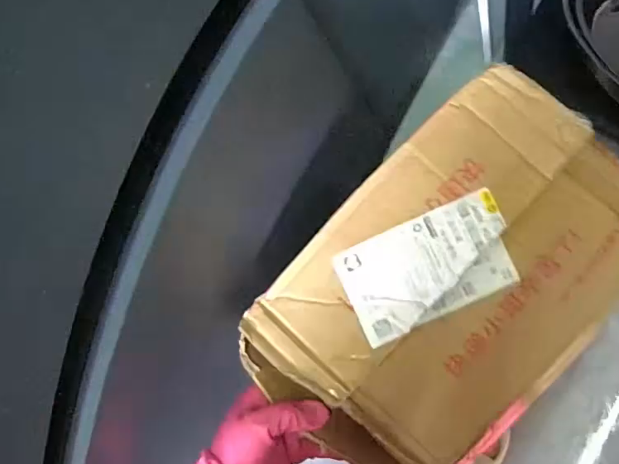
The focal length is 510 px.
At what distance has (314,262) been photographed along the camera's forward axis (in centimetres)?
38.7

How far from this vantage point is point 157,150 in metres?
0.279

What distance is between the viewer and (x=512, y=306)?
0.358 m

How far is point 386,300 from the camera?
0.372m

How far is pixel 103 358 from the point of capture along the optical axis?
27.7cm

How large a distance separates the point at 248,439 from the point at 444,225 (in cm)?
21.5

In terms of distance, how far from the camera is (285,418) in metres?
0.364

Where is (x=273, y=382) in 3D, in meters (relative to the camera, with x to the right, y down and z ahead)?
(-0.030, 0.117, 0.389)

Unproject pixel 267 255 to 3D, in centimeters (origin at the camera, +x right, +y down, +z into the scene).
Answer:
(-3.3, 1.8, 39.8)

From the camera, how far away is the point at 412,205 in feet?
1.234

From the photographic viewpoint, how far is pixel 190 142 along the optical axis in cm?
27.5

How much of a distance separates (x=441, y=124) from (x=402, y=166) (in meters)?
0.046

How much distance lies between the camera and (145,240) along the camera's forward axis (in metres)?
0.275

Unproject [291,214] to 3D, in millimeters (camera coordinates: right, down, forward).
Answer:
(-14, -13, 398)
